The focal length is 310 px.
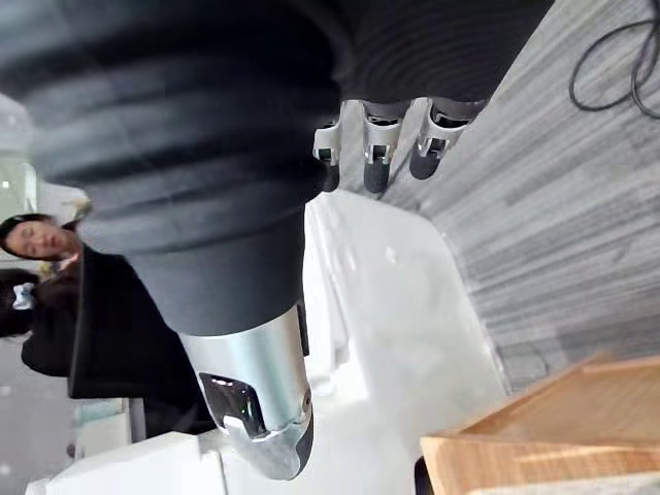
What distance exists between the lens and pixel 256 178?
55 mm

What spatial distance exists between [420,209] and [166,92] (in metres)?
0.884

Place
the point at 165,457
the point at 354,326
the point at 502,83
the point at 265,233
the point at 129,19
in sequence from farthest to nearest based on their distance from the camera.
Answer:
the point at 502,83 > the point at 354,326 > the point at 165,457 > the point at 265,233 > the point at 129,19

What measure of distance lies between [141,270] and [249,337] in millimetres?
27

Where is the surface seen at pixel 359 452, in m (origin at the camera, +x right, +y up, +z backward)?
(0.051, -0.259, -0.419)

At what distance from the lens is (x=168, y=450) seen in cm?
34.4

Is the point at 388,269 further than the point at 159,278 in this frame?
Yes

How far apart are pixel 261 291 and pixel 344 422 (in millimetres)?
426

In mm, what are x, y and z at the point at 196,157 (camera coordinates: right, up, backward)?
(-21, 17, -52)

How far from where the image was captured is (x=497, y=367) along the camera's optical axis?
0.704m

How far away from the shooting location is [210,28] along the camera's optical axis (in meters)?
0.043

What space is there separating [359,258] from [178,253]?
55.4 cm

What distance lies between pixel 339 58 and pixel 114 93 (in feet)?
0.130

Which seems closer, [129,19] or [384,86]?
[129,19]

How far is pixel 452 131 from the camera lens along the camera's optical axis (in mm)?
137

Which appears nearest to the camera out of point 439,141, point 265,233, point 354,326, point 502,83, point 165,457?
point 265,233

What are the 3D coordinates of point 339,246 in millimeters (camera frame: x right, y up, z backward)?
(35, 23, -592)

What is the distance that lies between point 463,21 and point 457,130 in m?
0.079

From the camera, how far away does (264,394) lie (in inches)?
2.98

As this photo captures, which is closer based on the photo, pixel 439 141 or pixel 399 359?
pixel 439 141

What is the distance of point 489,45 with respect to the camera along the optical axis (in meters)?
0.075

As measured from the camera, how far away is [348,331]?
0.513 m

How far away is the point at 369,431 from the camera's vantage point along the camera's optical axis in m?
0.440
